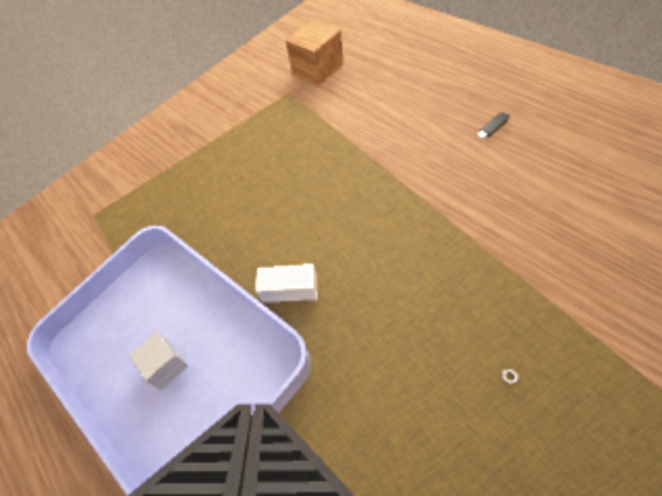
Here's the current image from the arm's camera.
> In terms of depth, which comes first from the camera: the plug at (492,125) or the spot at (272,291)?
the spot at (272,291)
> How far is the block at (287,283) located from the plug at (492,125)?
approximately 284 millimeters
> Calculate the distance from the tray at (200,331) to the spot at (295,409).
approximately 116 millimeters
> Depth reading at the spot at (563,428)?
approximately 312 millimeters
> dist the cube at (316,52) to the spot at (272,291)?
approximately 313 millimeters
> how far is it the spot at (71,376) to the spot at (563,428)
approximately 412 millimeters
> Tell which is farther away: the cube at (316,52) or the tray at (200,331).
the cube
